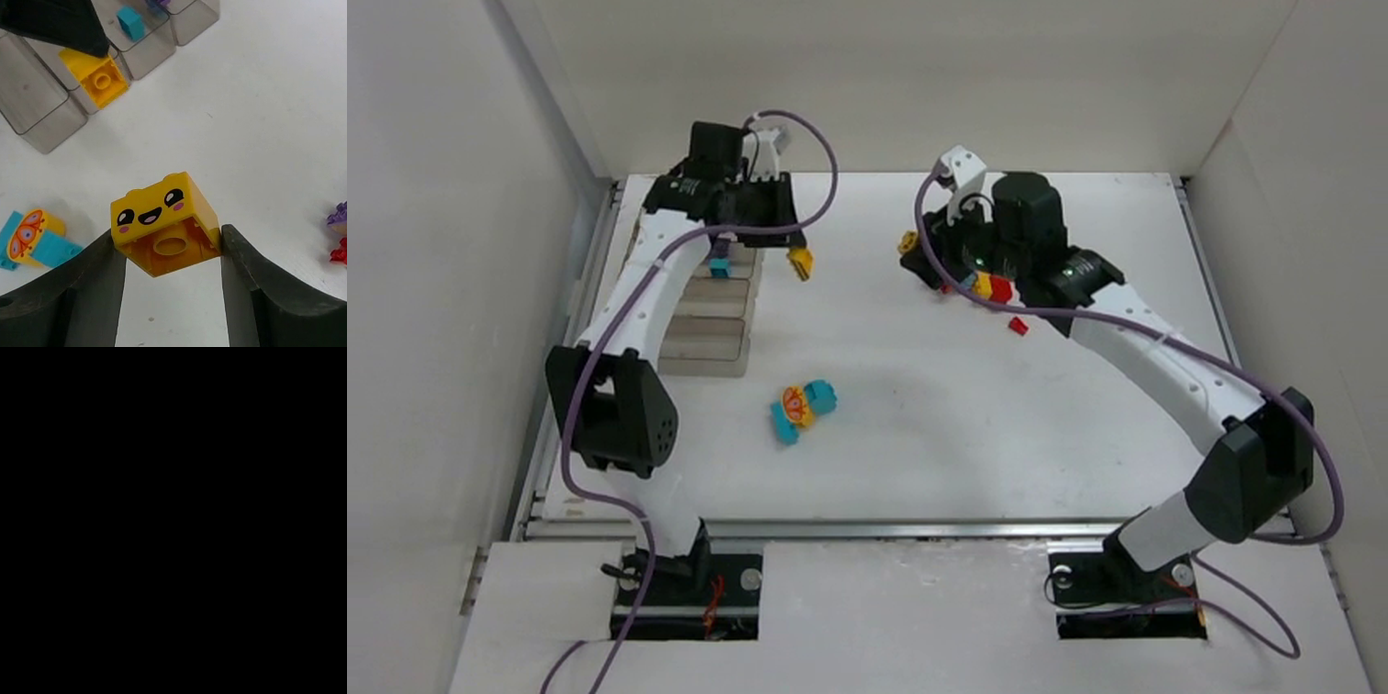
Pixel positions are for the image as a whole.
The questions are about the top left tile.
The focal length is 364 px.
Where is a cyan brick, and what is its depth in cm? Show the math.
Position in the image: (131, 23)
Endpoints: (122, 28), (141, 17)
Size in the image = √((141 - 122)² + (28 - 17)²) = 22 px
Actual size ≈ 3.1 cm
Distance from the camera = focal length · actual size / size in the image = 364 · 3.1 / 22 = 51.3 cm
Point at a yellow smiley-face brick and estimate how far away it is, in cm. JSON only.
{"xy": [164, 225], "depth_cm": 12.0}
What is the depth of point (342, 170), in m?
0.416
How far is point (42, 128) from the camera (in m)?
0.431
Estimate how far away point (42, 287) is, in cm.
8.5
